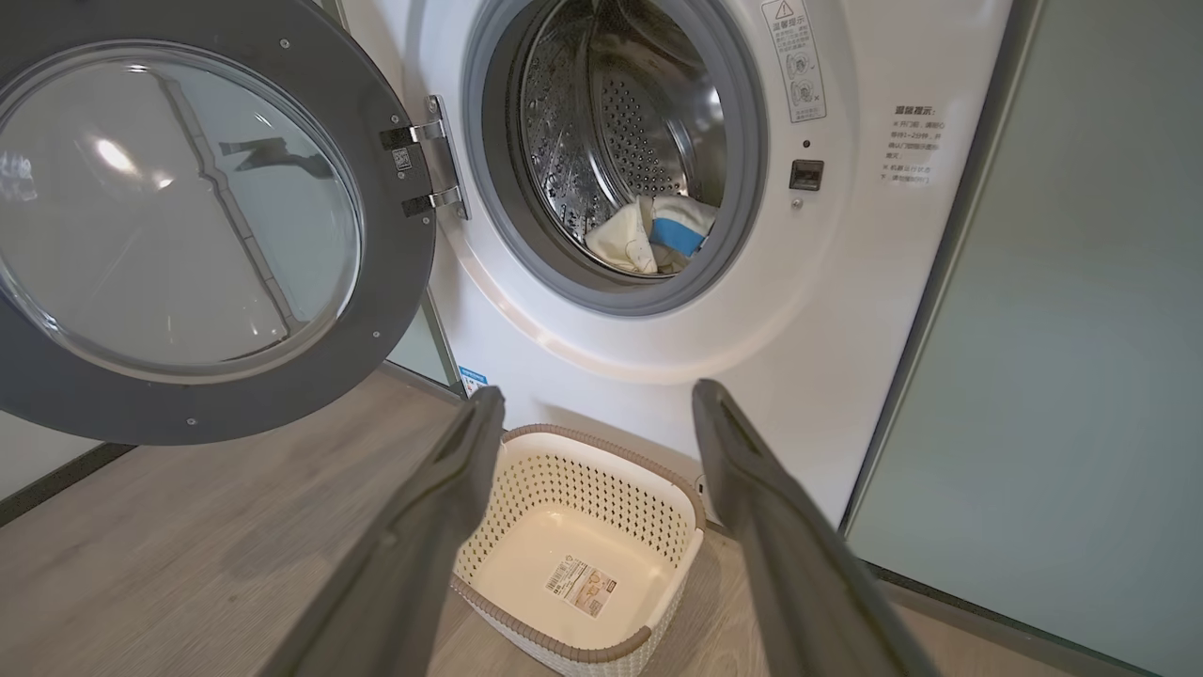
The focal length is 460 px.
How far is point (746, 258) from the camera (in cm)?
40.1
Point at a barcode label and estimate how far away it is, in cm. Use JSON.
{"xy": [583, 586], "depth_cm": 57.0}
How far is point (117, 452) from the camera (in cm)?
88.8
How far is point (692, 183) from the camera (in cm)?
72.6
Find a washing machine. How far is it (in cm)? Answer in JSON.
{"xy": [269, 170], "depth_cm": 42.2}
